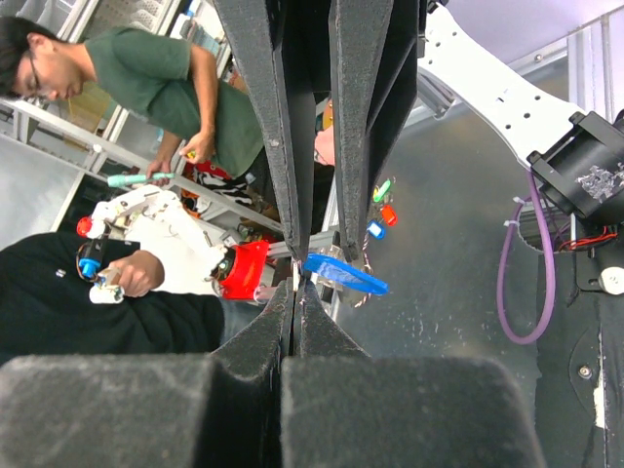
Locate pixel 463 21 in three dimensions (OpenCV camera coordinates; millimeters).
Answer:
(230, -330, 584)

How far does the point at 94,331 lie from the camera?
0.910 m

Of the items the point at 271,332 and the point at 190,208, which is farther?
the point at 190,208

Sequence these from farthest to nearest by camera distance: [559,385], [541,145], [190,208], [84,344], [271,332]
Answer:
[190,208]
[84,344]
[559,385]
[541,145]
[271,332]

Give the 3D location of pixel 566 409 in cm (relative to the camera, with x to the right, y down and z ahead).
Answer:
(26.1, 18.0, 39.1)

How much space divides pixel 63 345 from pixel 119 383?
1014 millimetres

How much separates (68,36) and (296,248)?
206.5cm

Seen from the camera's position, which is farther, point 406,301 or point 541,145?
point 406,301

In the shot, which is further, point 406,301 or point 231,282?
point 231,282

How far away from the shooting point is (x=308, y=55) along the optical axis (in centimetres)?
14.5

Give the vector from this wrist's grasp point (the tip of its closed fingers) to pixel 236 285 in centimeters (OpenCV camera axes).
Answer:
(-19.0, 10.3, 81.0)

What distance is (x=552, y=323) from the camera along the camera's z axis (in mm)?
432

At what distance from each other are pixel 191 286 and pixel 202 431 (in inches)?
44.39

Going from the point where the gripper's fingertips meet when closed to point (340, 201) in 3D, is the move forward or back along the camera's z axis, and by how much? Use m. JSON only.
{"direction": "back", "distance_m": 0.032}

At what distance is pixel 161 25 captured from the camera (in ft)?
6.299

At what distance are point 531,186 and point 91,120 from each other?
6.033ft

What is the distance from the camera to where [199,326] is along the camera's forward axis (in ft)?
3.421

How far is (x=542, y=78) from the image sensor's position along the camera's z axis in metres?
0.570

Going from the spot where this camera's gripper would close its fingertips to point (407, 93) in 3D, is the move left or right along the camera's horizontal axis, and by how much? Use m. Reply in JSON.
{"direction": "right", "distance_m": 0.042}

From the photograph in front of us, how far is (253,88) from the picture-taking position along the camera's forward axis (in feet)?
0.365

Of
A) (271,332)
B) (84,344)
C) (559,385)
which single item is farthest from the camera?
(84,344)

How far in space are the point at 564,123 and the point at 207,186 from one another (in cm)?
177.8

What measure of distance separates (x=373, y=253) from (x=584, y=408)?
1.284 feet

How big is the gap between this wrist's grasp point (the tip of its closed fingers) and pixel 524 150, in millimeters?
317

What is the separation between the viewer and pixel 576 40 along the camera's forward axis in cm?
54.3

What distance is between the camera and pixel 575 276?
43.0 centimetres

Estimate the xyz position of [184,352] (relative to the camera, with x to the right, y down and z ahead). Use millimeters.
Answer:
(-336, 301, 986)
